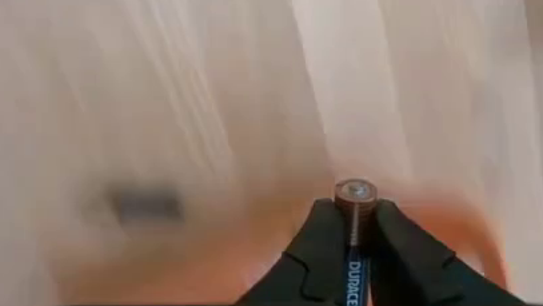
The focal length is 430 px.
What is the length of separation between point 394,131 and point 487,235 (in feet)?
0.316

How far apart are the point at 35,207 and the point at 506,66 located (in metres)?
0.251

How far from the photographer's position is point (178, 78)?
197 millimetres

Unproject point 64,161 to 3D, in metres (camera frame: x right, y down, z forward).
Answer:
(-0.087, 0.003, 0.193)

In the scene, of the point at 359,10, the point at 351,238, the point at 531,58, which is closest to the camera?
the point at 351,238

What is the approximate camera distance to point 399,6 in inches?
8.50

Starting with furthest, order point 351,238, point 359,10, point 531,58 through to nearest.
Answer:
point 531,58, point 359,10, point 351,238

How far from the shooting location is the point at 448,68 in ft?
0.753

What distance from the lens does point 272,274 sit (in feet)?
0.226

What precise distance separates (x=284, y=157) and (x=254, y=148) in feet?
0.052

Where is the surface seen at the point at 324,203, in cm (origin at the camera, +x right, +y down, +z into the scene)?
(1.3, 1.2, 10.5)

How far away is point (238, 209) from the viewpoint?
0.215 meters

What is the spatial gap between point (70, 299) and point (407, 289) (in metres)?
0.183

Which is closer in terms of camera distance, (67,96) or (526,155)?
(67,96)

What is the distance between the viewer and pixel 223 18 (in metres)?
0.197

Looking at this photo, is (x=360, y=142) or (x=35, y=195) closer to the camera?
(x=35, y=195)

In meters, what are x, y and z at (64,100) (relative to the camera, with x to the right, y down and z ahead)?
(-0.085, -0.022, 0.189)

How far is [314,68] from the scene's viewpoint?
21.1cm

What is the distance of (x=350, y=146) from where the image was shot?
0.224m

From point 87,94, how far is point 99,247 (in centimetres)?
6.8

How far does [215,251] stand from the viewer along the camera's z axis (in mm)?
216

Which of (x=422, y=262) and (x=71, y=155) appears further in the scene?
(x=71, y=155)
